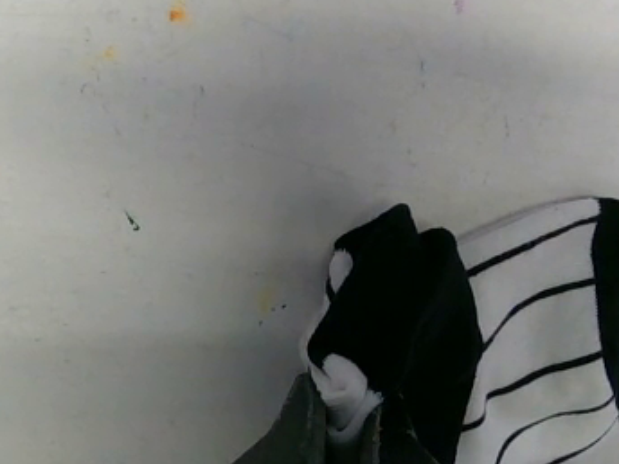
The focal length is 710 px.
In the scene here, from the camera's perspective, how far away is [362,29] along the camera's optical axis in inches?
5.71

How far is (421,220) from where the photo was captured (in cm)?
15.9

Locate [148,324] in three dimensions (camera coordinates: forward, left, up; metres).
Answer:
(0.144, 0.032, -0.019)

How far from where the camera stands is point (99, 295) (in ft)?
0.459

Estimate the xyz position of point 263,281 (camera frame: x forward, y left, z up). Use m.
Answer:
(0.150, 0.009, -0.011)

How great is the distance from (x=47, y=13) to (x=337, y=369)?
0.080m

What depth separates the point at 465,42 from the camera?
0.153 m

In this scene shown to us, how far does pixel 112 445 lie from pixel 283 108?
0.254 feet

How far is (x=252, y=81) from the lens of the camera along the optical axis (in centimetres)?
14.0

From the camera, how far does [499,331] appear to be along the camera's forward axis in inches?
6.82

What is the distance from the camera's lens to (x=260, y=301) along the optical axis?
15.1cm

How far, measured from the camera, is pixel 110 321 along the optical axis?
0.141 m

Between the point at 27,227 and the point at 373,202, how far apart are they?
0.068 metres

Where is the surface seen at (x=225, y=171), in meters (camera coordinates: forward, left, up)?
(0.143, 0.016, 0.011)

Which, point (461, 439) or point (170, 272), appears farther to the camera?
point (461, 439)

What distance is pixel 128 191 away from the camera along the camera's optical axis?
137mm

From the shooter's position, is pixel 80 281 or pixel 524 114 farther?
pixel 524 114

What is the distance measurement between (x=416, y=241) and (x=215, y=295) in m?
0.044

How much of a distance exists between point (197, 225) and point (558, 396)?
0.109 m

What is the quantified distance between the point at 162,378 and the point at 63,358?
2.0 cm
